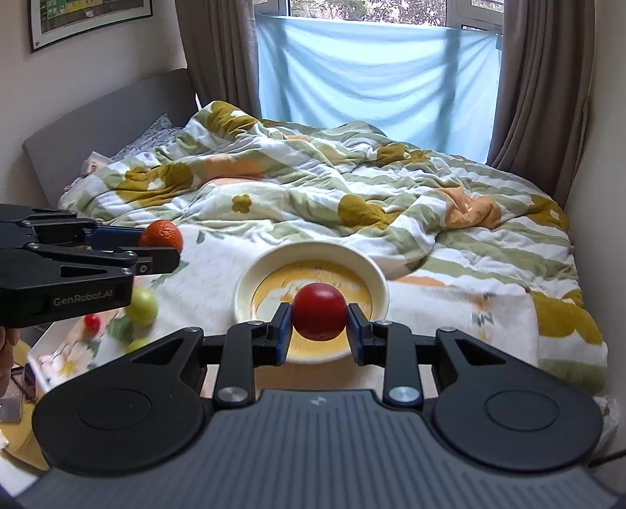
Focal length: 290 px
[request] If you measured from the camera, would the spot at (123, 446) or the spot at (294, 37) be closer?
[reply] The spot at (123, 446), it seems.
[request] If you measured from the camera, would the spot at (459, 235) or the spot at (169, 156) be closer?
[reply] The spot at (459, 235), it seems.
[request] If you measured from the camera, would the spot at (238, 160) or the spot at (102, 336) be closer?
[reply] The spot at (102, 336), it seems.
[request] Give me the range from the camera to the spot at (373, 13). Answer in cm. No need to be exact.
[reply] That's 109 centimetres.
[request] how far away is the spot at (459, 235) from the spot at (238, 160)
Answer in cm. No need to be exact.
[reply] About 76 centimetres apart.
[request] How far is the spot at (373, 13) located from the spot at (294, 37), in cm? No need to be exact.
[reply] Somewhere around 45 centimetres.
